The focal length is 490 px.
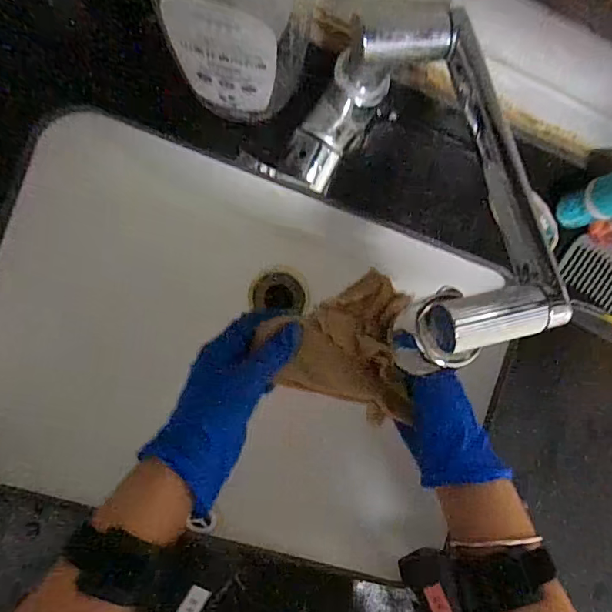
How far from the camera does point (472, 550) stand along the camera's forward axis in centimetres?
31.8

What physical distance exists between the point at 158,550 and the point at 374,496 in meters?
0.22

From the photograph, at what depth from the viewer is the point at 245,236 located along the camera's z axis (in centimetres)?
57.5

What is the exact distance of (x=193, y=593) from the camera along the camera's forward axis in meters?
0.29

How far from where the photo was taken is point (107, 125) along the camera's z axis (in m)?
0.46

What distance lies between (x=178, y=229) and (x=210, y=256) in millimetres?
46

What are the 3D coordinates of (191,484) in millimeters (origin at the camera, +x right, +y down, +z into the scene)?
(-78, 124, 332)

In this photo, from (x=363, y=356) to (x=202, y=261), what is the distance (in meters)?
0.26

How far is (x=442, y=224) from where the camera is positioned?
0.44 metres

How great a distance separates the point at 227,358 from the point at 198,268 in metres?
0.22

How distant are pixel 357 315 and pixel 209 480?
0.17 m

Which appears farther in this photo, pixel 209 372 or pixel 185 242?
pixel 185 242

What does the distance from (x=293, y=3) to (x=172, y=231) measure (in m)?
0.26

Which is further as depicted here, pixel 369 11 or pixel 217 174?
pixel 217 174

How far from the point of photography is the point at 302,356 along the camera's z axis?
15.09 inches

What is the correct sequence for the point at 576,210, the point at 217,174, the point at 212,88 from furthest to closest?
the point at 217,174, the point at 576,210, the point at 212,88

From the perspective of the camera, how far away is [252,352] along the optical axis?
37.5cm

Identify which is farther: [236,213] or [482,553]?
[236,213]

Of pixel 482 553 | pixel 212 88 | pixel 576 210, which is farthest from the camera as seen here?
pixel 576 210

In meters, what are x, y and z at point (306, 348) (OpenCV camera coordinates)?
(0.001, 0.035, 0.384)

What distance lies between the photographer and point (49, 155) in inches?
16.86

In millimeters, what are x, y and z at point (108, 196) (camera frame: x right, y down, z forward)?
(-181, -98, 483)

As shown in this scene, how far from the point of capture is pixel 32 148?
16.40 inches
